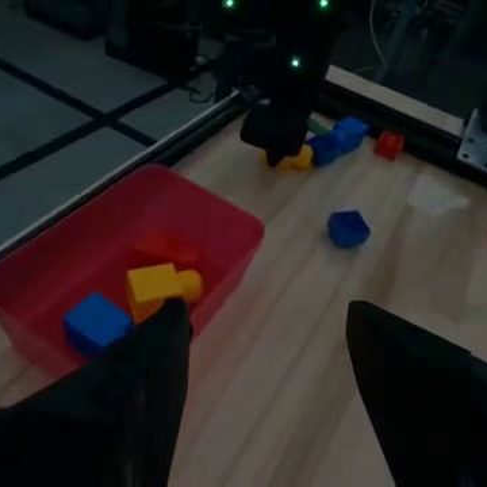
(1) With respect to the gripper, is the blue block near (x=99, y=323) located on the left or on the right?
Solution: Left.
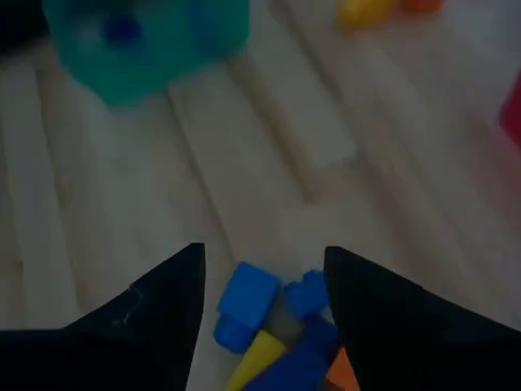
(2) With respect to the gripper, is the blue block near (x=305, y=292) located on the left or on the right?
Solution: Right.
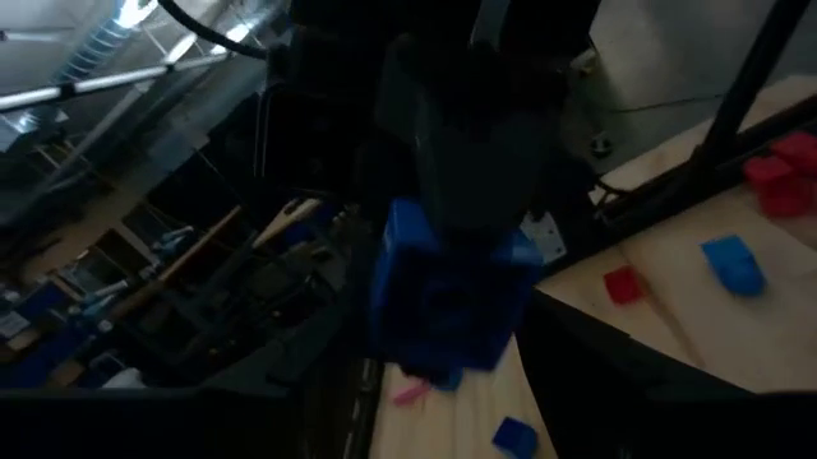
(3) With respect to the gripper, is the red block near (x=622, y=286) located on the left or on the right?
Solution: Right.
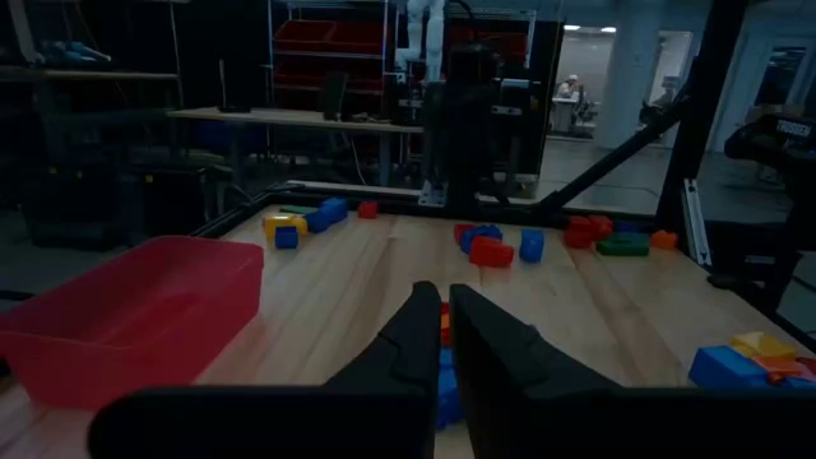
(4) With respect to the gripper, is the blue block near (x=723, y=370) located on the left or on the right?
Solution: Right.
